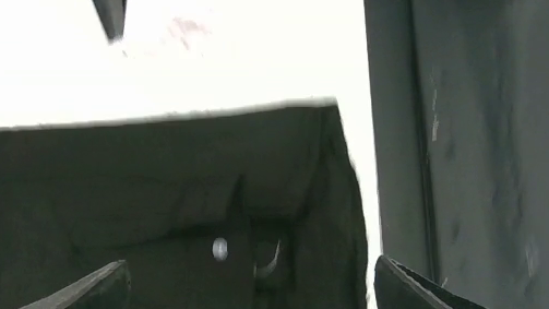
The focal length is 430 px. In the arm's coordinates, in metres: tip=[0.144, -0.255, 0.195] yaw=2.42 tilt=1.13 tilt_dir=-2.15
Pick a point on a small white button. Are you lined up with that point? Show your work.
Small white button: at (219, 247)
Spot straight below the gripper: (322, 294)
Gap right in the picture ≈ -0.076 m
Gap up in the picture ≈ 0.037 m
Picture right, in the arm's axes = (cos(yaw), sin(yaw)) = (cos(2.42), sin(2.42)) = (-0.751, 0.661)
Picture up, in the arm's axes = (-sin(yaw), cos(yaw)) = (-0.661, -0.751)
Move = gap right × picture right + gap up × picture up = -0.076 × (-0.751, 0.661) + 0.037 × (-0.661, -0.751) = (0.033, -0.078) m
New position = tip + move = (0.144, -0.255) + (0.033, -0.078) = (0.177, -0.333) m
Distance to move = √(0.033² + (-0.078)²) = 0.085 m
Lined up (within 0.02 m)? 0.085 ≥ 0.02, so no
